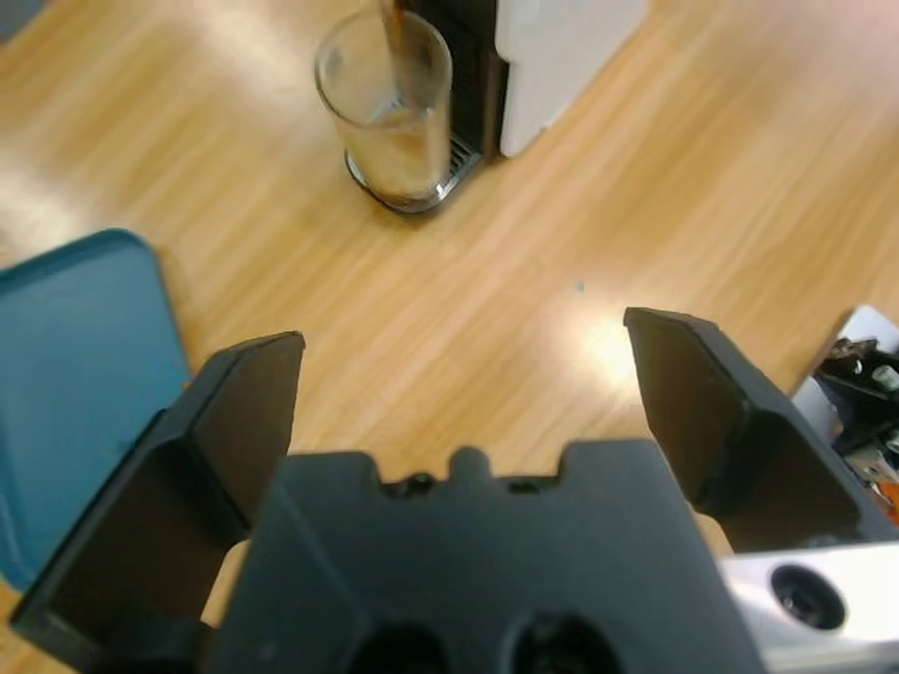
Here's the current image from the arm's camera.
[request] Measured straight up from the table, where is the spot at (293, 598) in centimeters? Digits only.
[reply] 26.0
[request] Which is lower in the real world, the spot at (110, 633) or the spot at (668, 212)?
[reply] spot at (668, 212)
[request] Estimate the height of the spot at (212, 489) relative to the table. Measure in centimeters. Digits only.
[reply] 22.4
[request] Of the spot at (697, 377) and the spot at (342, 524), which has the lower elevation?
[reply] spot at (697, 377)
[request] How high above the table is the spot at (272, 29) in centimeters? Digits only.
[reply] 0.0
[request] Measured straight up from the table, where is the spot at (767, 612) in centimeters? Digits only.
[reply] 25.9
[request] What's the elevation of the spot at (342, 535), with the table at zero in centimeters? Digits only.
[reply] 25.5
